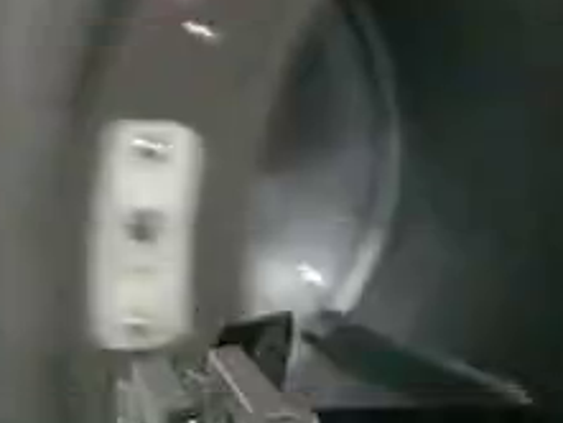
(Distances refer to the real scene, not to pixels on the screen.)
A straight line from the spot at pixel (x=174, y=189) to the spot at pixel (x=212, y=286) would be 4.0 cm long.
Between the spot at pixel (x=52, y=54) and the spot at pixel (x=131, y=253), the distance is 7.3 cm.
When the spot at pixel (x=3, y=3) and the spot at pixel (x=212, y=286) are compared by distance to the camera, the closer is the spot at pixel (x=3, y=3).
The spot at pixel (x=166, y=154) has a depth from the camera of 30.5 cm.
